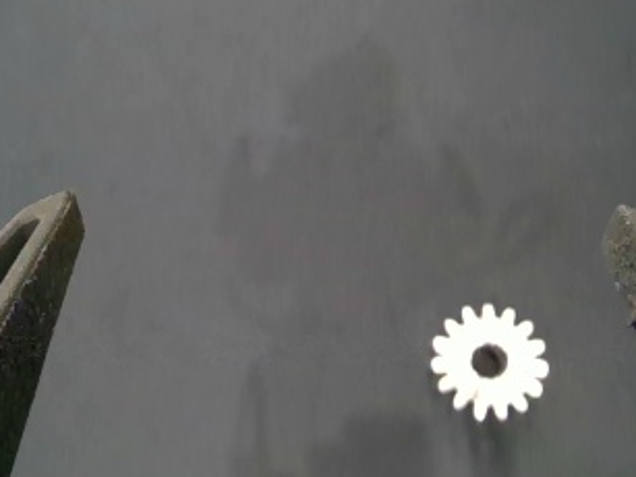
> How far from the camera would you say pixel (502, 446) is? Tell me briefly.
Looks like 32.4 centimetres.
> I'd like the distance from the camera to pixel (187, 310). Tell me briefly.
35.2 centimetres, roughly.
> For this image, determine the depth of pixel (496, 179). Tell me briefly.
35.6 centimetres.
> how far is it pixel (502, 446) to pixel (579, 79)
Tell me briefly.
Just about 19.6 centimetres.
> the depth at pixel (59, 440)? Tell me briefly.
34.1 centimetres from the camera.
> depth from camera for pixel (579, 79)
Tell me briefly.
Approximately 36.6 centimetres.
